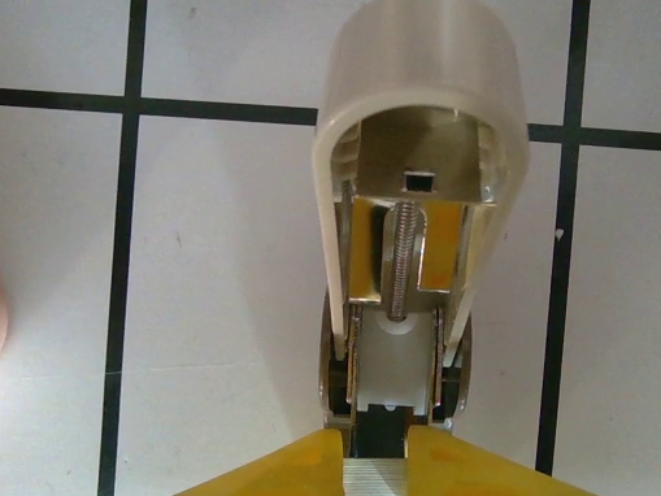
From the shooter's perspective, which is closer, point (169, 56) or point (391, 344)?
point (391, 344)

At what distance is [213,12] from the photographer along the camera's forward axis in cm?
12.0

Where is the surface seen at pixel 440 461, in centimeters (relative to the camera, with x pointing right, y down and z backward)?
(1.7, 3.2, -7.5)

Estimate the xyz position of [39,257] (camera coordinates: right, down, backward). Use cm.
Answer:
(-6.7, 0.2, -12.2)

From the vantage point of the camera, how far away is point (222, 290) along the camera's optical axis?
4.66 inches

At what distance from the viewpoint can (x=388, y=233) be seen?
7.0 cm

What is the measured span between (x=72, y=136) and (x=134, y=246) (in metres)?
0.03

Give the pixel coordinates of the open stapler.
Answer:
(416, 109)

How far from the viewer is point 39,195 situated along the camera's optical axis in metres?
0.12

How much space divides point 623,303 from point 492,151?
0.251 ft

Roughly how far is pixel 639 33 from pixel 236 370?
11.8 cm

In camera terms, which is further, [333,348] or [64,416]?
[64,416]

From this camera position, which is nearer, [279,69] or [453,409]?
[453,409]

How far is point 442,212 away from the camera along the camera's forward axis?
0.214ft

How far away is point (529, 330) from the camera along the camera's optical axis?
112 millimetres

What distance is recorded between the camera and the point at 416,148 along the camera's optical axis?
0.193ft

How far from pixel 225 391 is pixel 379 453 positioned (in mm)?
41

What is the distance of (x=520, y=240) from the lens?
0.11m
